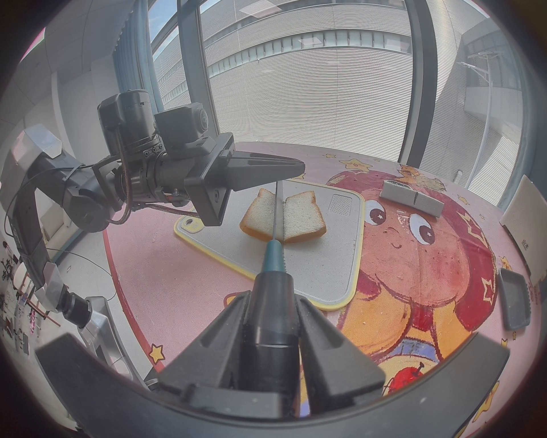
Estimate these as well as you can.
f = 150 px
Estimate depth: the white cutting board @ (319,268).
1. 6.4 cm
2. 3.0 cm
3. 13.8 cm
3
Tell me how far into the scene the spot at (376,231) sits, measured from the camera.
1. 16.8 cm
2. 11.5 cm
1
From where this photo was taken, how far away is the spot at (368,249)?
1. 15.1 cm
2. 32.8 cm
1
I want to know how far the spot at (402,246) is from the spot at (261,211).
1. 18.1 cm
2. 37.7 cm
1
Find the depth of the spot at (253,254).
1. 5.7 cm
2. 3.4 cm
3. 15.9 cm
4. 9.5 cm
3
